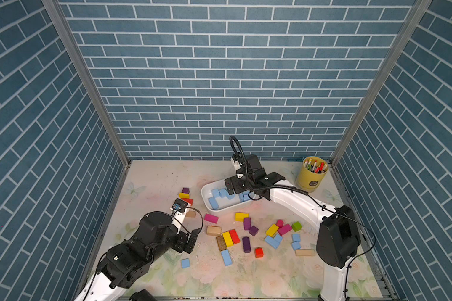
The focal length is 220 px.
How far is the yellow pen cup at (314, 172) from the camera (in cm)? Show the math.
Edges: (314, 156), (314, 189)
Real span ≈ 15.8 cm
Apparent span = 189 - 156 = 33 px
Distance from the camera = focal length × real span / apparent span = 220 × 15.8 / 33 = 105.3 cm
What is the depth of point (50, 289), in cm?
71.1
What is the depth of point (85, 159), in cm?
89.8
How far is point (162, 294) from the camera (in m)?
0.801
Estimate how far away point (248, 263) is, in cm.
87.4
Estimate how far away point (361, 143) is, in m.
1.038
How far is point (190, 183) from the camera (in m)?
1.138
